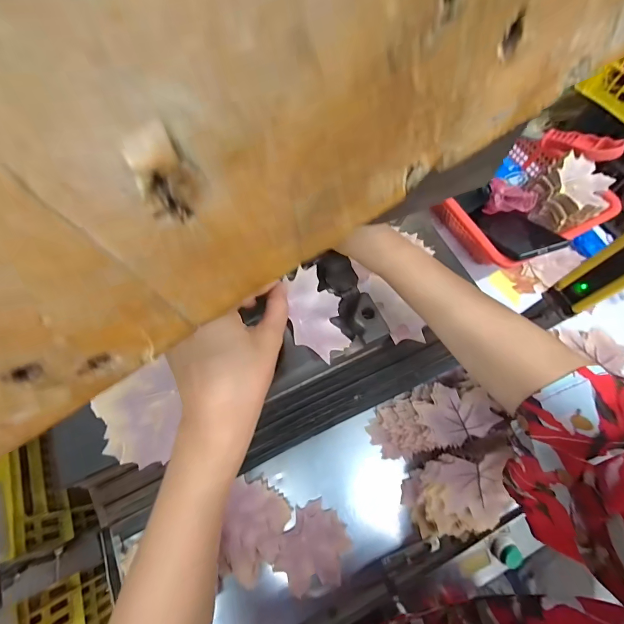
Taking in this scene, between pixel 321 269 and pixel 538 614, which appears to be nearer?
pixel 538 614

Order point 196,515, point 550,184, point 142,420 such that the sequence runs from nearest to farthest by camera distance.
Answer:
point 196,515
point 142,420
point 550,184

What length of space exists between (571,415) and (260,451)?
0.970 feet

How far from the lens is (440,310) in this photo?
0.278m

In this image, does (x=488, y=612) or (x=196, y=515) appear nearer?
(x=196, y=515)

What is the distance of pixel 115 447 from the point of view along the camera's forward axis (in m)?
0.317

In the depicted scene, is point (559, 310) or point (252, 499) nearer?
point (559, 310)

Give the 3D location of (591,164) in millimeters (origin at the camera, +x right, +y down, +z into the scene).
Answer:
(380, -201, 462)

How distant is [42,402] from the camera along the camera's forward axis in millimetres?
64

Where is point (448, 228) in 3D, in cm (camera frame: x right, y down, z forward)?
(21.8, -13.3, 54.3)

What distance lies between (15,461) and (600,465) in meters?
0.557

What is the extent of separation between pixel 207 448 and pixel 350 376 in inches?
8.60

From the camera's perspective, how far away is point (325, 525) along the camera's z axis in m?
0.396

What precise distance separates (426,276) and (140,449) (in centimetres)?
30.3

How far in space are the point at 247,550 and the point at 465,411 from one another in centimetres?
29.5

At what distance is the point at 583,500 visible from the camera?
221 mm

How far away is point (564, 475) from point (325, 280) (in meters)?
0.245

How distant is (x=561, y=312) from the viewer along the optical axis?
293mm

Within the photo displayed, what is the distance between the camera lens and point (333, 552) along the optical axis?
15.15 inches

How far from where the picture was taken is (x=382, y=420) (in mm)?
439

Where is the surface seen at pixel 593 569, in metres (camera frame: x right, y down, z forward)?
(0.194, 0.178, 0.234)

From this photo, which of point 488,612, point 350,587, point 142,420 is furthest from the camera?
point 350,587

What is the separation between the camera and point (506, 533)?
408 mm
